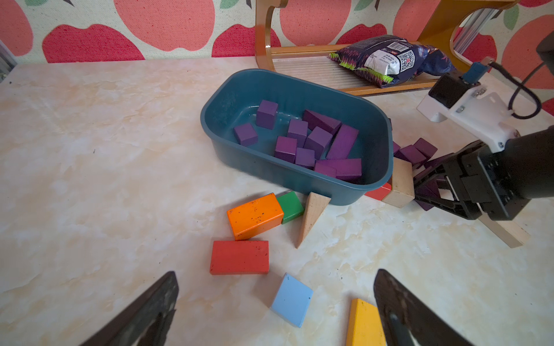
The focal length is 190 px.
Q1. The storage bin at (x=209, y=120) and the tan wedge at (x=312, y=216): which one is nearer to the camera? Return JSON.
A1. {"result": "tan wedge"}

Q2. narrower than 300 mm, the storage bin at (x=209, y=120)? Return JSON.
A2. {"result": true}

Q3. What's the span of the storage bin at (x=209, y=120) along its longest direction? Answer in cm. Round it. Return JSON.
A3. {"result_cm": 23}

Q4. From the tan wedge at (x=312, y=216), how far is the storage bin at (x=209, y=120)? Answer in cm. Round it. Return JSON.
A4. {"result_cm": 17}

